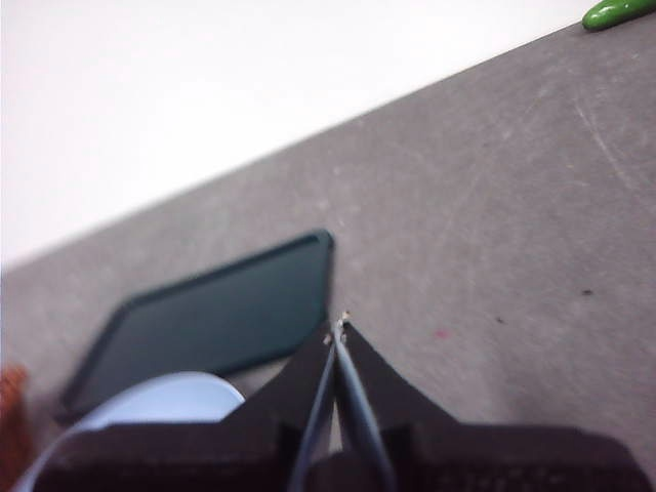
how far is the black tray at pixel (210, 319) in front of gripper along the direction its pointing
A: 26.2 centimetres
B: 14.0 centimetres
A: 26.2 centimetres
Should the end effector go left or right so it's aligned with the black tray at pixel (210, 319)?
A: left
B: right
A: left
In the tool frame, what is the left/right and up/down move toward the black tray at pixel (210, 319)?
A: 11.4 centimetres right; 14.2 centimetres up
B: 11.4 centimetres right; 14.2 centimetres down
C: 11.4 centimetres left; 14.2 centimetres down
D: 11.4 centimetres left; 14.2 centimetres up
C: 11.4 centimetres left; 14.2 centimetres down
